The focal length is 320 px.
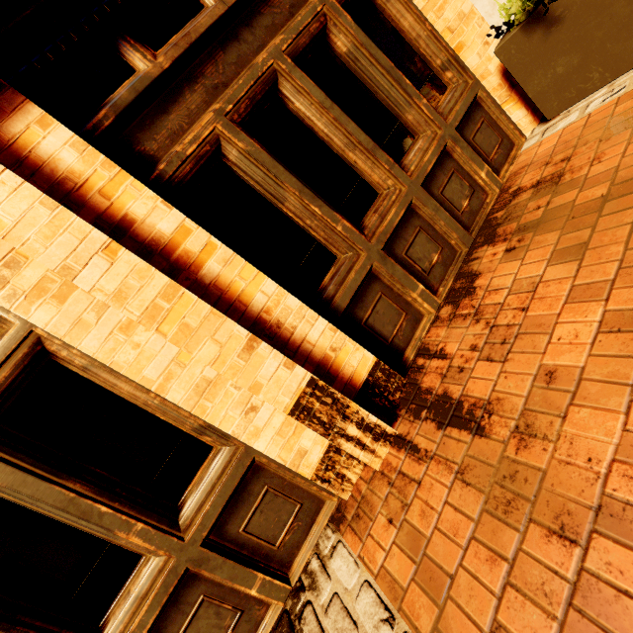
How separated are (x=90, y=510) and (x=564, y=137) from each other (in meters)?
4.42

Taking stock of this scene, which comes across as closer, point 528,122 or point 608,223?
point 608,223

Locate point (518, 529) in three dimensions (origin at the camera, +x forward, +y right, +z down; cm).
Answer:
(130, 83, 88)

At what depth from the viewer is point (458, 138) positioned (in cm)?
297

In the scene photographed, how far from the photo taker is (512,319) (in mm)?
1976

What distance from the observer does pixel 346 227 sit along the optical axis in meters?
2.49

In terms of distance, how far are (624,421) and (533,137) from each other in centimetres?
300

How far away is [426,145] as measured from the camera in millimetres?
2889

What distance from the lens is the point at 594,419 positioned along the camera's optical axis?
1.31 m

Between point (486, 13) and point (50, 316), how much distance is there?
4.34 m

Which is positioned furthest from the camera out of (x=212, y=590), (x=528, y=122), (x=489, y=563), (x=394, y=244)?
(x=528, y=122)

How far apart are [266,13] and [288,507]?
3.71 meters

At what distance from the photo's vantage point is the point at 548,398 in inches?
59.7

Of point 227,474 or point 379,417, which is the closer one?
point 227,474

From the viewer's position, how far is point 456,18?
288cm

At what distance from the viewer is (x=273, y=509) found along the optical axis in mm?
2215

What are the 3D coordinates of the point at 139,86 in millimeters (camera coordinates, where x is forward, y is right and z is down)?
(2023, -1129, -1470)

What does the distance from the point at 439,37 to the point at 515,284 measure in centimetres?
255

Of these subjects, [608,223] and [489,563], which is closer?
[489,563]

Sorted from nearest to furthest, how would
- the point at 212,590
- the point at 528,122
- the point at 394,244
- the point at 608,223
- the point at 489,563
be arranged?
1. the point at 489,563
2. the point at 608,223
3. the point at 212,590
4. the point at 394,244
5. the point at 528,122

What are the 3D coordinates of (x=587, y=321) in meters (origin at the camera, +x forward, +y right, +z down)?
(1.58, 1.36, 0.03)

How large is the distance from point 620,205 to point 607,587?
6.30 feet

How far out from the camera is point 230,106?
222 centimetres
